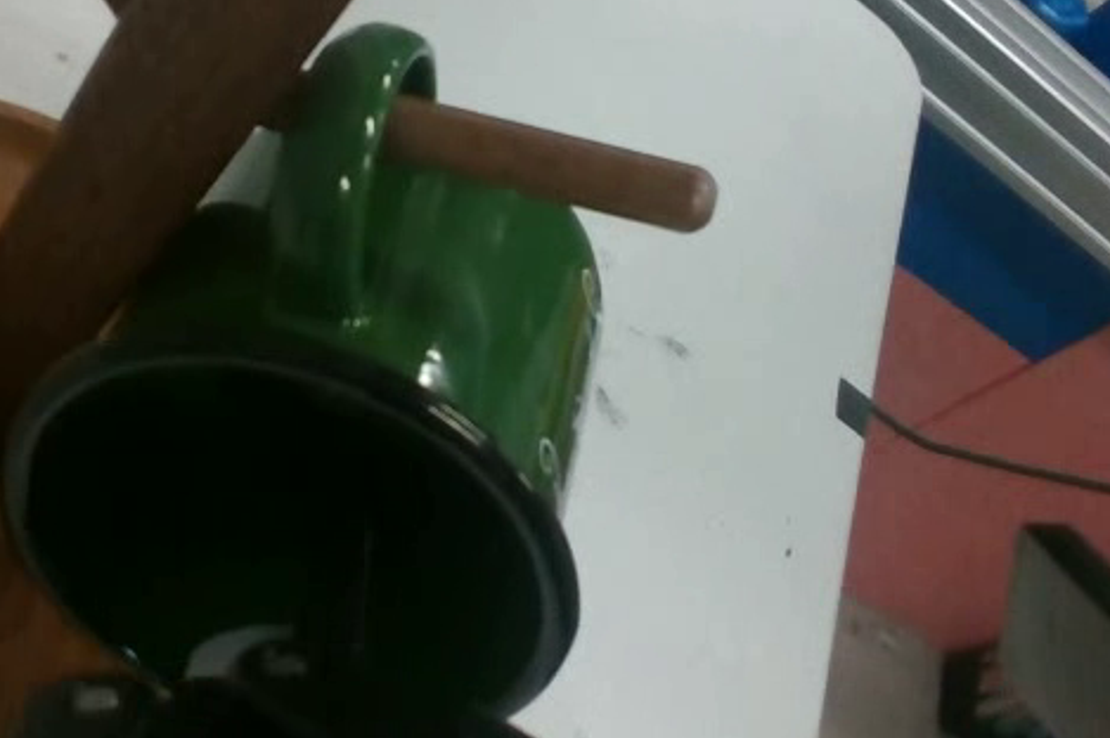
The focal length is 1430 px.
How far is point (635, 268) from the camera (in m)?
0.461
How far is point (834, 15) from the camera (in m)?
0.602
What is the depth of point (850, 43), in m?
0.598
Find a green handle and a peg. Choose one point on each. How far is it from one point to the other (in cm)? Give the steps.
Green handle: pixel (351, 138), depth ≈ 19.7 cm
Peg: pixel (562, 178), depth ≈ 19.8 cm
Gap in the image plane ≈ 3.0 cm
Depth gap = 19.8 - 19.7 = 0.1 cm
Distance = √(gap in the image plane² + depth gap²) = √(3.0² + 0.1²) = 3.0 cm
